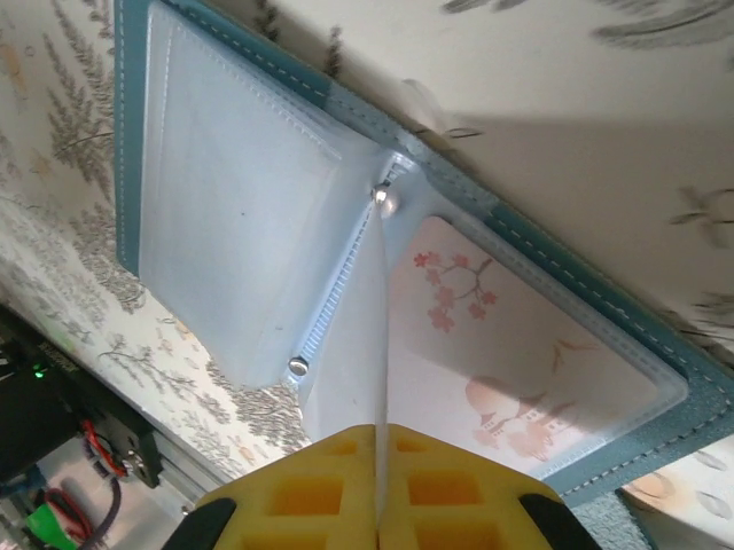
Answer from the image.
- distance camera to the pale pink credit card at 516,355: 9.7 cm.
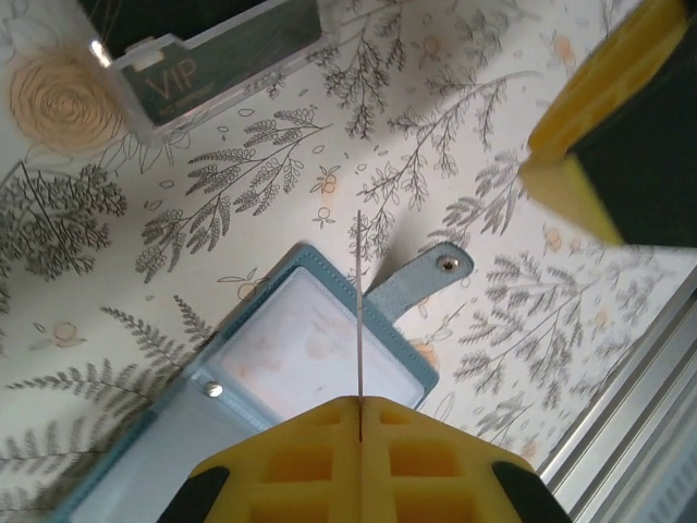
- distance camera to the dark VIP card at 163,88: 16.2 cm.
